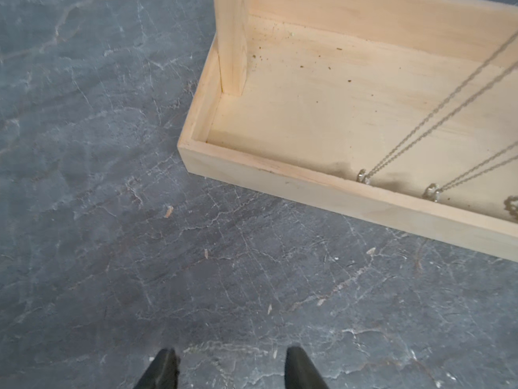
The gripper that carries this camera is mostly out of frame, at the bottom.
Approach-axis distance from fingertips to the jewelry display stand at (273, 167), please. About 0.089 m.
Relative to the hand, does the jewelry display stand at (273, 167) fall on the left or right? It's right for the jewelry display stand at (273, 167).
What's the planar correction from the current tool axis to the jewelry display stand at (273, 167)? Move 0.029 m right and 0.042 m up.
